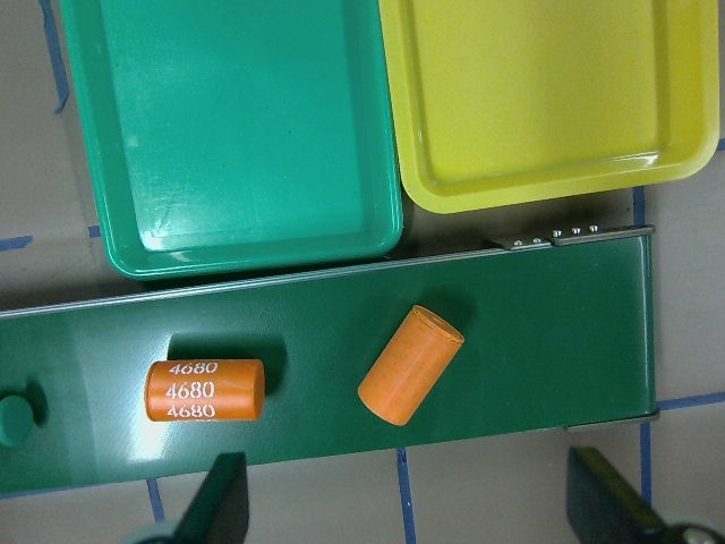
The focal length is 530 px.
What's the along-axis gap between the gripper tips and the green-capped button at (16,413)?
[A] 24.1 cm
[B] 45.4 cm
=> A
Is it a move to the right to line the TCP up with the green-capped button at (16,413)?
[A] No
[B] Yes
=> A
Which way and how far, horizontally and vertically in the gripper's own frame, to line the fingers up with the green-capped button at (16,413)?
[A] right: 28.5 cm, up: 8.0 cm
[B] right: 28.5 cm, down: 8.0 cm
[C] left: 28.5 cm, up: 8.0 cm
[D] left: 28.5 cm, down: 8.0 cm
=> D
